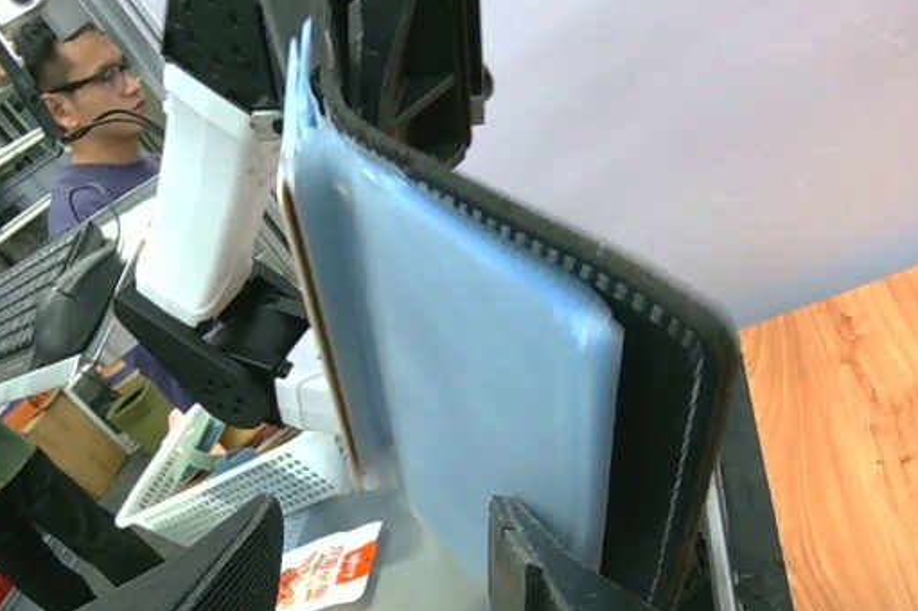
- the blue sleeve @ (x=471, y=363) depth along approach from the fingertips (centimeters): 0.8
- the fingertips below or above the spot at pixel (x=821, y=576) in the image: above
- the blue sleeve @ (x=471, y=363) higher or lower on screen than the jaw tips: higher
